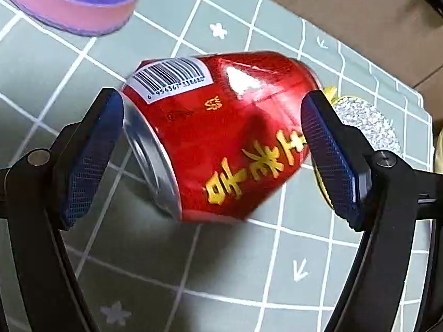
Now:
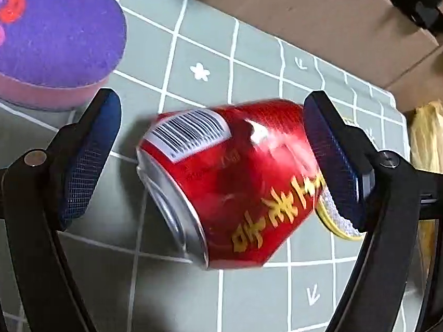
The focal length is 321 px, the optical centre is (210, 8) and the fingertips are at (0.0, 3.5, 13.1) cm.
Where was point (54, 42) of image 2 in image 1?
out of view
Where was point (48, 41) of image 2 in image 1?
out of view
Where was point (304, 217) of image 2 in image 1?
[290, 174]
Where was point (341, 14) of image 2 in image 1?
out of view
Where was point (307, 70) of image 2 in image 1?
[328, 50]
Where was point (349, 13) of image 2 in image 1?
out of view
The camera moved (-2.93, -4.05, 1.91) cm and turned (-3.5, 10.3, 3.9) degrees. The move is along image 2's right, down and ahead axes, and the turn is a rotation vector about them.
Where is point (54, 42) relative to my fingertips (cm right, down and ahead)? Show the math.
In image 1: out of view, so can't triangulate
Depth ~ 13.5 cm
Right of the camera ~ -7.2 cm
Down from the camera ~ 1.6 cm
From the fingertips = (right, down, depth) - fingertips = (-7.2, 1.6, 13.5) - (0.0, 3.5, 13.1) = (-7.2, -1.9, 0.4) cm
Between the fingers? no
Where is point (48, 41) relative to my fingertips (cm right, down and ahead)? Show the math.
In image 1: out of view, so can't triangulate
Depth ~ 13.3 cm
Right of the camera ~ -7.4 cm
Down from the camera ~ 1.5 cm
From the fingertips = (right, down, depth) - fingertips = (-7.4, 1.5, 13.3) - (0.0, 3.5, 13.1) = (-7.4, -2.0, 0.2) cm
Between the fingers? no
